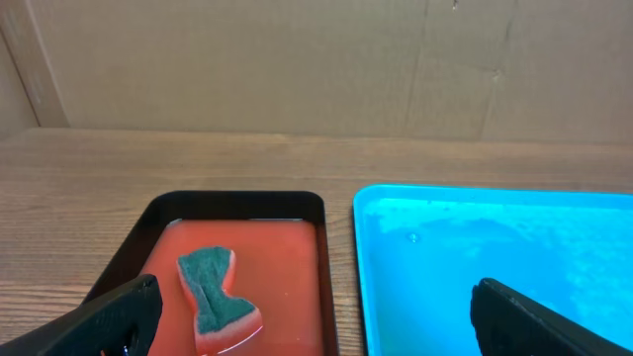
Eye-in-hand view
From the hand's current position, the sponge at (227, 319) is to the left.
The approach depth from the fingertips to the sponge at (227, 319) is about 9.6 centimeters.
